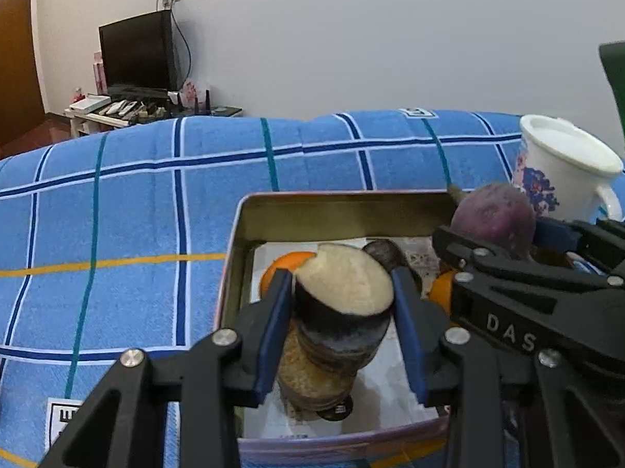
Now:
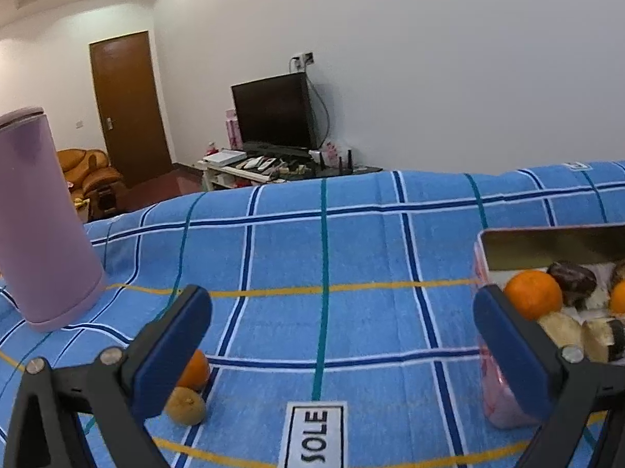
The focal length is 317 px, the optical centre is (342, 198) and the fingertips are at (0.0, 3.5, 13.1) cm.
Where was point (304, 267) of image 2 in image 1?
[75, 239]
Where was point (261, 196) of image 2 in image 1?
[49, 158]
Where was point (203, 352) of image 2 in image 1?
out of view
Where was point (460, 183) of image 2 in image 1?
[250, 130]
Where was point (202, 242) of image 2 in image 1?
[0, 215]
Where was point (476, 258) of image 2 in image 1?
[235, 231]
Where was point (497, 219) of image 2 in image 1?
[290, 176]
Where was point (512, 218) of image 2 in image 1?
[311, 175]
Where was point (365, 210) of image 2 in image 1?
[137, 168]
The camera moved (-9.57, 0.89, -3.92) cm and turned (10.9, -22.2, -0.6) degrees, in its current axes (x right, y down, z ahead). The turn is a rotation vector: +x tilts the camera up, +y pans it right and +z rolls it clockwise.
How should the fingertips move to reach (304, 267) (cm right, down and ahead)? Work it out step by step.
Same point in image 1: (75, 239)
Lens distortion: too large to triangulate
Estimated depth ≈ 28.4 cm
Right of the camera ≈ -3.5 cm
Down from the camera ≈ 6.4 cm
Offset = (right, down, depth) − fingertips = (-3.5, 6.4, 28.4) − (0.0, 3.5, 13.1) = (-3.5, 2.9, 15.3) cm
Between the fingers? no
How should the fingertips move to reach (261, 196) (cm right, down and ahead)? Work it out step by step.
Same point in image 1: (49, 158)
Lens distortion: too large to triangulate
Estimated depth ≈ 33.9 cm
Right of the camera = (x − centre x) × depth / focal length = (261 − 342) × 33.9 / 317 = -8.7 cm
Down from the camera = (y − centre y) × depth / focal length = (196 − 198) × 33.9 / 317 = -0.2 cm
Offset = (right, down, depth) − fingertips = (-8.7, -0.2, 33.9) − (0.0, 3.5, 13.1) = (-8.7, -3.7, 20.8) cm
Between the fingers? no
